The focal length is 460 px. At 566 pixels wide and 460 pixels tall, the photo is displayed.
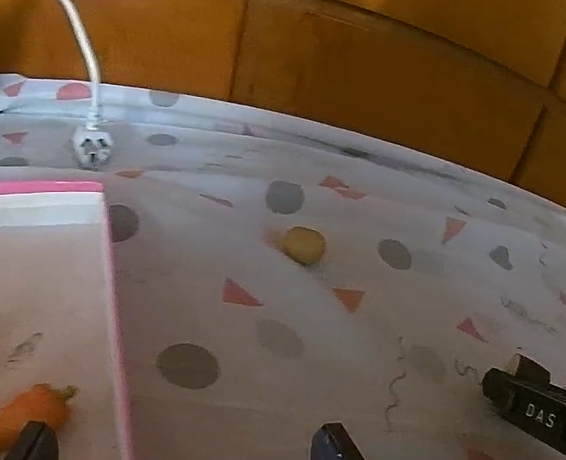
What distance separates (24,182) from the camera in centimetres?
24.9

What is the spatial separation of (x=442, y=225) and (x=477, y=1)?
10.69 inches

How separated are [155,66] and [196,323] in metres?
0.320

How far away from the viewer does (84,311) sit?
0.706 ft

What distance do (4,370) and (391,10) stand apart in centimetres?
47.6

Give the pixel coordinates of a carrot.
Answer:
(16, 420)

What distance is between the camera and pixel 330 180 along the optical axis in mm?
433

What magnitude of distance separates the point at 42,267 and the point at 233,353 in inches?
4.69

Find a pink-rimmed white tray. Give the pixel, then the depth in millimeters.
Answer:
(69, 308), 213 millimeters

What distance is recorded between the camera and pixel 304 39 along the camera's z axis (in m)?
0.458

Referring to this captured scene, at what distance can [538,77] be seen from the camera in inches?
19.57

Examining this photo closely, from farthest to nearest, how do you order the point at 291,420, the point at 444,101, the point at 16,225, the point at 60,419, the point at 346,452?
the point at 444,101
the point at 16,225
the point at 291,420
the point at 60,419
the point at 346,452

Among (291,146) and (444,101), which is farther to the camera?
(444,101)

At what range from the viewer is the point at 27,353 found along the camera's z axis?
0.183 metres

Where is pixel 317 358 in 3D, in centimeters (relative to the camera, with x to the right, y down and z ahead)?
(2.0, 6.9, 24.3)

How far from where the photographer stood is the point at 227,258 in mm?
289

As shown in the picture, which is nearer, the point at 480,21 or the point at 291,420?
the point at 291,420

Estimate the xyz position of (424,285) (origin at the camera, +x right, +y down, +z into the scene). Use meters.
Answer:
(0.111, 0.039, 0.343)

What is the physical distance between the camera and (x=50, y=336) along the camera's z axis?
19.6 cm

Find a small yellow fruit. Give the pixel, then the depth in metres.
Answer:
[304, 243], 0.309 metres
